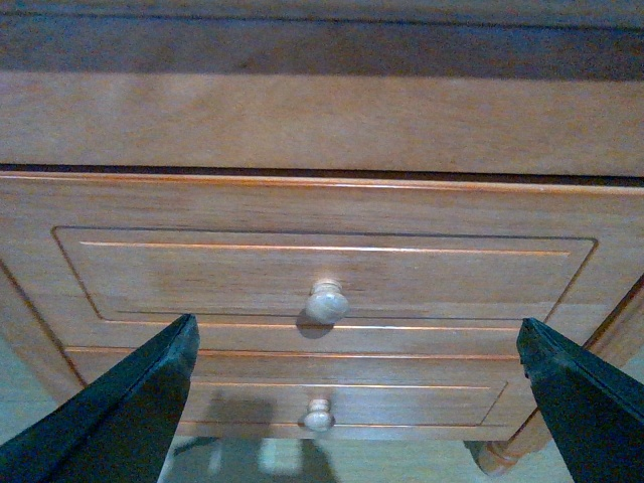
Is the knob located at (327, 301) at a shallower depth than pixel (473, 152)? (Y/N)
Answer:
N
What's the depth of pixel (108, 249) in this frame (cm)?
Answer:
About 22.0 cm
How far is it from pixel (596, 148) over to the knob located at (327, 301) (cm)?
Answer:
About 15.1 cm
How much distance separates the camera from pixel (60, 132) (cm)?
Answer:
About 17.6 cm
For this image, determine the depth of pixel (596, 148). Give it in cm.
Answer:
About 18.2 cm
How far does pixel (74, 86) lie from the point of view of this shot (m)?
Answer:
About 0.162 m
